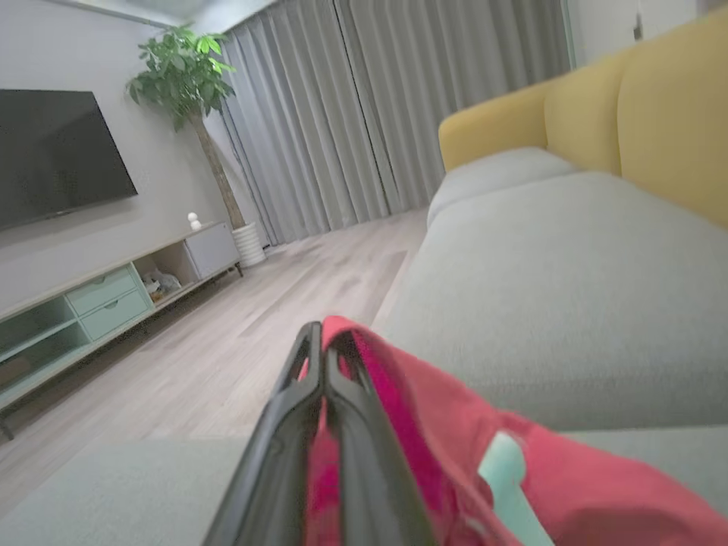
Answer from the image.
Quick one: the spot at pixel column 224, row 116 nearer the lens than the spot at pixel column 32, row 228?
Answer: nope
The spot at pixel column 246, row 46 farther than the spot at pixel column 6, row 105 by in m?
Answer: 1.60
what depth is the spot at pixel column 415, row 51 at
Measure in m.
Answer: 3.14
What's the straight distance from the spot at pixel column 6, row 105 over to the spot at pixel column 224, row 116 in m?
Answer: 2.04
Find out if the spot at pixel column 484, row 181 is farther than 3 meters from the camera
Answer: nope
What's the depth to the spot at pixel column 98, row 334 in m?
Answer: 1.80
